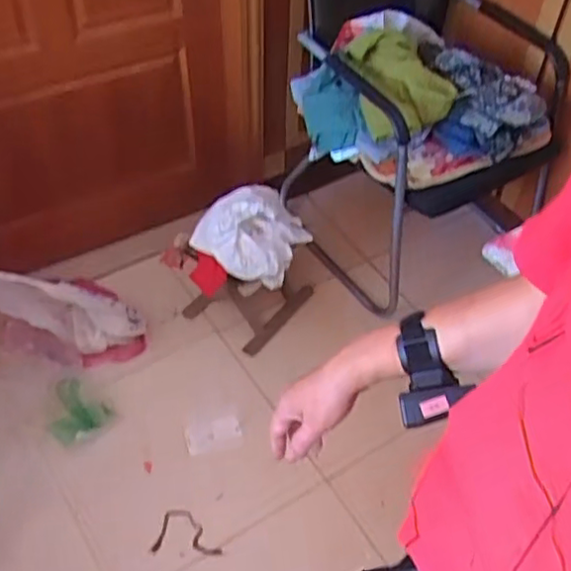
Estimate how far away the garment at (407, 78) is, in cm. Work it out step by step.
Opposite edges: (378, 28), (413, 135)
Actual size ~ 27.1 cm
Size in pixels = sqrt((413 - 378)**2 + (135 - 28)**2) = 113 px
Focal length ~ 670 px
Distance from the camera = focal length * actual size / size in pixels = 670 * 27.1 / 113 = 160.7 cm
